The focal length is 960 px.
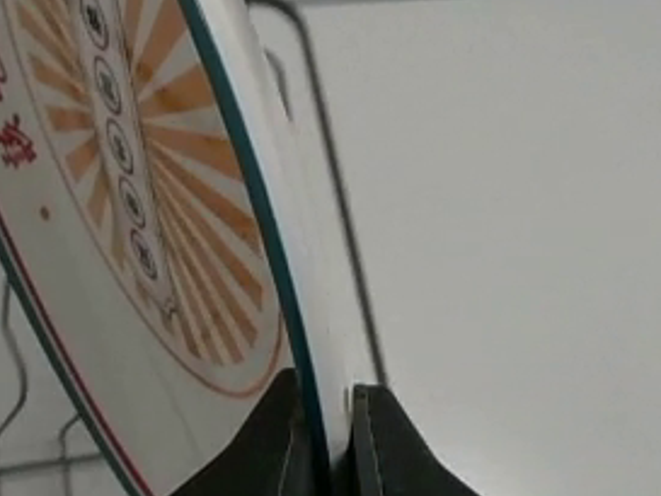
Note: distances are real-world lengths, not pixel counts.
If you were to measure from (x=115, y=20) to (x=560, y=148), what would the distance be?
1.533ft

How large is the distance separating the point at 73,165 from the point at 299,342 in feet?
0.40

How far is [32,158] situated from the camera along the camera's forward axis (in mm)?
236

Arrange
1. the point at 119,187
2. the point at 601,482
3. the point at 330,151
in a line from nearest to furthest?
the point at 119,187
the point at 601,482
the point at 330,151

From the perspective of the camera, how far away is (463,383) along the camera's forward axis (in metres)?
0.52

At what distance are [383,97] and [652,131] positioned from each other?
0.613 feet

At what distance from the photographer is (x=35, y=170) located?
0.24 m

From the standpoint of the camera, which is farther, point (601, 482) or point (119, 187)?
point (601, 482)

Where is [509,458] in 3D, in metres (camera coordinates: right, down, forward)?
(0.097, 0.114, 0.511)

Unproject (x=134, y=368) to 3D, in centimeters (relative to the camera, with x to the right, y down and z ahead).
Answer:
(-4.9, 3.1, 24.0)

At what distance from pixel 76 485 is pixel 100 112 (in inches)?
11.63

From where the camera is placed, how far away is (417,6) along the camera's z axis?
0.62 meters

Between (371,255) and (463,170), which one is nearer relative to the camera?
(371,255)

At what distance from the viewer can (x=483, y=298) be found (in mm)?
547

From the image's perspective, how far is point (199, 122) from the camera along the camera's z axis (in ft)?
0.54

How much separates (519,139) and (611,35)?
0.402 ft

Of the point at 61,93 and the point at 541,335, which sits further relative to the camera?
the point at 541,335

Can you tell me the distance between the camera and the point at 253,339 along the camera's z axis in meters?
0.18

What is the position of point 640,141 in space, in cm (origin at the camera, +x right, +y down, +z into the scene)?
(20.4, -7.0, 62.4)

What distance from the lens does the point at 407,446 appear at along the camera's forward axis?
112 millimetres

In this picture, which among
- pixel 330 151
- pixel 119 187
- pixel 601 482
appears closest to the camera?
pixel 119 187

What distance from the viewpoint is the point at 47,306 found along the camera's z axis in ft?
0.86

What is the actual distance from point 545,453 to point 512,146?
0.19 metres
